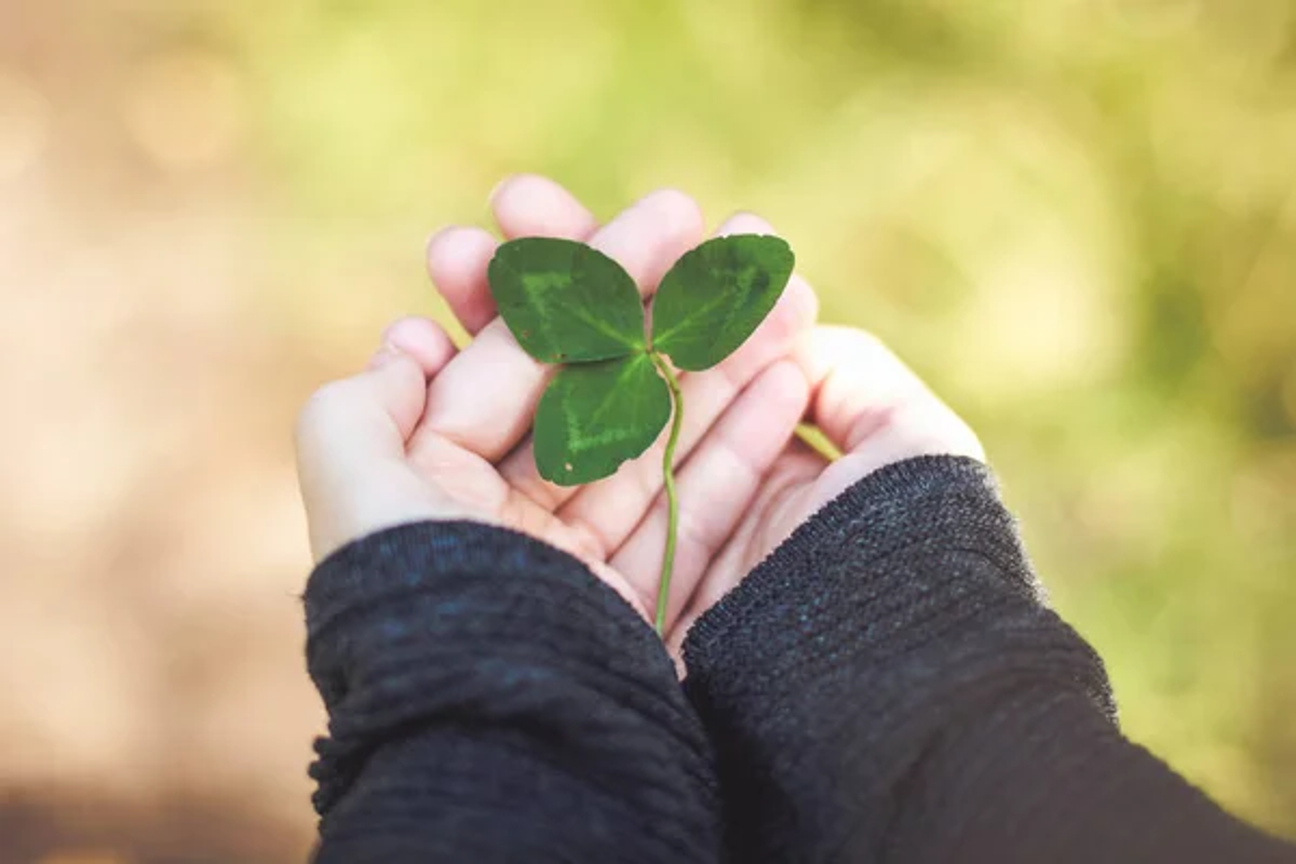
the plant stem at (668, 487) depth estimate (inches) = 16.2
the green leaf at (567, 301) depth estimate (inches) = 16.0
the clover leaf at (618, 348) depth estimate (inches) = 16.1
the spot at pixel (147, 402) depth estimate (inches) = 20.0
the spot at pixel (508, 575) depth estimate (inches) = 14.3
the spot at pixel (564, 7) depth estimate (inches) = 20.9
